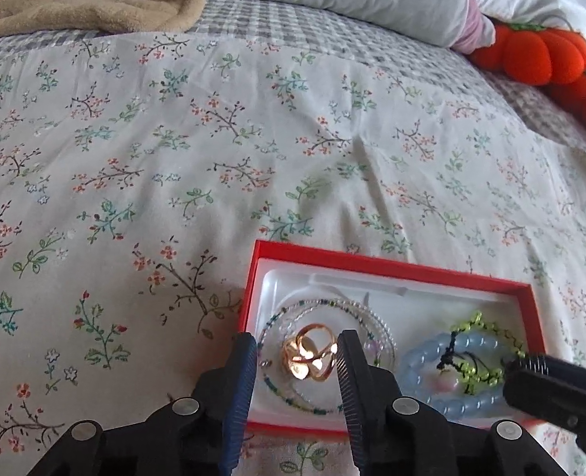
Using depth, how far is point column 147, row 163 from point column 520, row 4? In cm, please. 88.0
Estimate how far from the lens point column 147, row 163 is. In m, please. 0.269
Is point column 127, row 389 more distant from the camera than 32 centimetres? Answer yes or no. no
